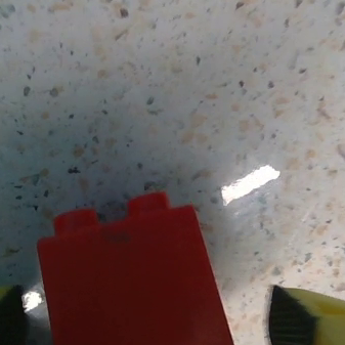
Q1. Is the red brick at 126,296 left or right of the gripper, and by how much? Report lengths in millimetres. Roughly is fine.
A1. left by 4 mm

